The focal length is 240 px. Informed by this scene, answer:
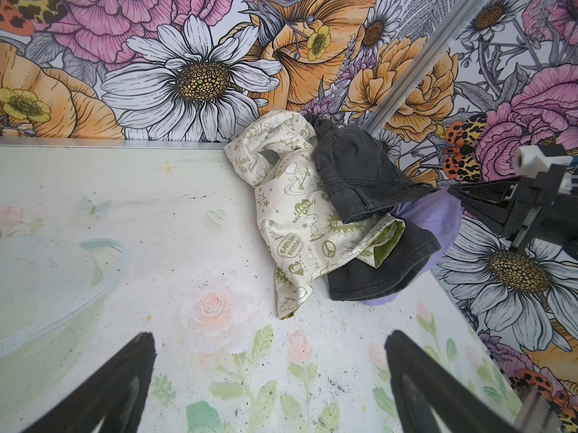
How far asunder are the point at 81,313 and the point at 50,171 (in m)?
0.229

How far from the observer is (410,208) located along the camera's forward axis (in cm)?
41.7

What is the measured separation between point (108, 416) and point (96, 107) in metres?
0.508

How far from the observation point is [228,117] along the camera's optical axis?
55.4 centimetres

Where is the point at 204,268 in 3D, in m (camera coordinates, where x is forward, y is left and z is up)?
(0.395, 0.141, -0.080)

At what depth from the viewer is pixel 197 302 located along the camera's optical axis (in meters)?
0.362

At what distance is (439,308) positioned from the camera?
0.604m

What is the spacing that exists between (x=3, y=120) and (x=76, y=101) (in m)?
0.112

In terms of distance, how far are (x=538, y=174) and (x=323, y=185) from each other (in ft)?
0.940

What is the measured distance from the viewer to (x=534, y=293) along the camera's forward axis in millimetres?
588

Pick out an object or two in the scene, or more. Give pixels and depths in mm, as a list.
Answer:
- lavender cloth [429,213]: 394 mm
- cream doodle-printed cloth [293,210]: 446 mm

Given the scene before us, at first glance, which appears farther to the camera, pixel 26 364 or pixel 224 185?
pixel 224 185

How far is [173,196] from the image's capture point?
440mm

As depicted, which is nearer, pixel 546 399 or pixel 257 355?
pixel 257 355

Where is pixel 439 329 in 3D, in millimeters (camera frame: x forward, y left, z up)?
(564, -324, -230)

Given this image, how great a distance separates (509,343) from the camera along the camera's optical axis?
2.078ft

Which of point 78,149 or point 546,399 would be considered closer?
point 78,149

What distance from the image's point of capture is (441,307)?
0.610m
